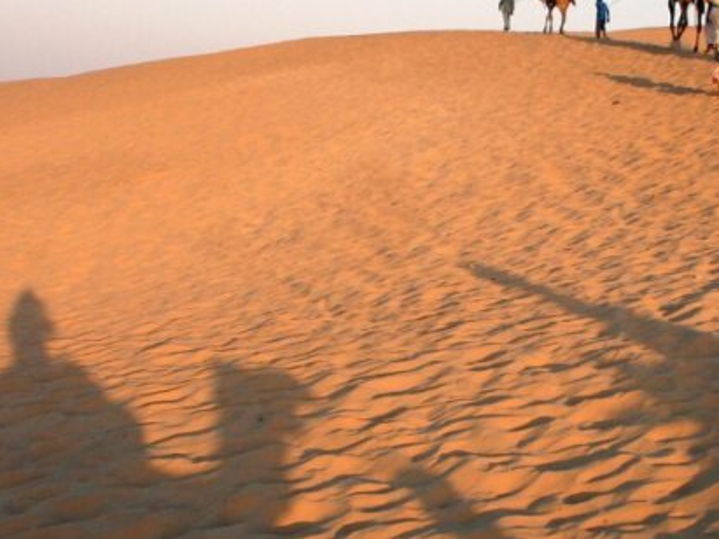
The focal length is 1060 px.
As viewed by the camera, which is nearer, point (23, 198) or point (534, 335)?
point (534, 335)

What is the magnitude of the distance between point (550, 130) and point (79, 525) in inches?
517

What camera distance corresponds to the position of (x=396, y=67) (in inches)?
997

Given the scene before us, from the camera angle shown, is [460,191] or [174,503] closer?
[174,503]

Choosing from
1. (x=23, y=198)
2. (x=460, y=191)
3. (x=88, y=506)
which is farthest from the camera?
(x=23, y=198)

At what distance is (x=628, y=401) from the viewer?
5.89 meters

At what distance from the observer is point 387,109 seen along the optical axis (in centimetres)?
2048

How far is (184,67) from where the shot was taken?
3085 centimetres

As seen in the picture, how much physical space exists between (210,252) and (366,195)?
8.98 feet

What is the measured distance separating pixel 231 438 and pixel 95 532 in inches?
46.0

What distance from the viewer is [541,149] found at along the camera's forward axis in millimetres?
16072

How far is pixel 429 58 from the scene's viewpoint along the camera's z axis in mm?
26298

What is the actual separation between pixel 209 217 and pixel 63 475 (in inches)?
353

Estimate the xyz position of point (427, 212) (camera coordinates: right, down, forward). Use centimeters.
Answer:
(87, -72, 1343)

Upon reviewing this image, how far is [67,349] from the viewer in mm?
9476

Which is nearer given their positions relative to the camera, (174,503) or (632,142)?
(174,503)

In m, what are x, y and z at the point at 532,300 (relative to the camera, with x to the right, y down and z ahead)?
(1.43, 0.25, 8.66)

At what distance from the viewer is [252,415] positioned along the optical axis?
6.74m

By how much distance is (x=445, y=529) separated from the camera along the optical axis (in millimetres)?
4732

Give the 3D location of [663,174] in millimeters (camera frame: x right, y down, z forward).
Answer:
(3924, -1226, 13295)

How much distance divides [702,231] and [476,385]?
461 centimetres

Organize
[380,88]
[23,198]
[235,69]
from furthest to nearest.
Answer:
1. [235,69]
2. [380,88]
3. [23,198]

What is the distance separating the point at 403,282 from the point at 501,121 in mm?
8992
